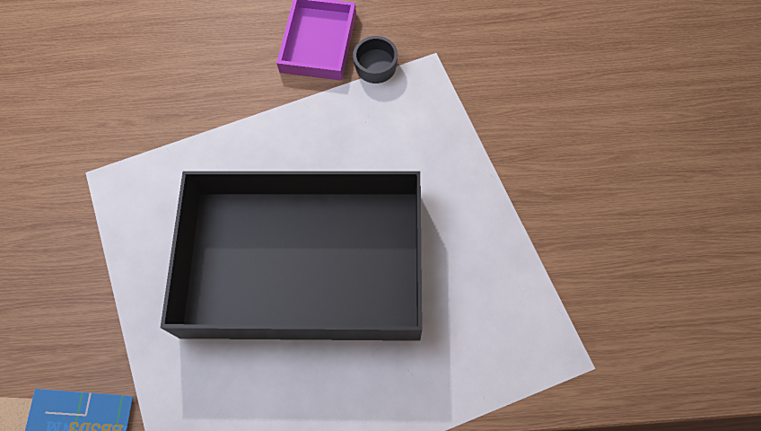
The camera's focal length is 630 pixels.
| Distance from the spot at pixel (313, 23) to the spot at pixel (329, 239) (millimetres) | 297 |
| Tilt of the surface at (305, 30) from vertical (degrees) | 90 |
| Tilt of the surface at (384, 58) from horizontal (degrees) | 1 |
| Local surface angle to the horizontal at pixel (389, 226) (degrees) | 0 |
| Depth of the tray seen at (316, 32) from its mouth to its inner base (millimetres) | 16 |
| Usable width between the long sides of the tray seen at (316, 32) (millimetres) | 71 |
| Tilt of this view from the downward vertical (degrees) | 22 |
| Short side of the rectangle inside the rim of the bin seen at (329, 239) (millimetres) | 163 |
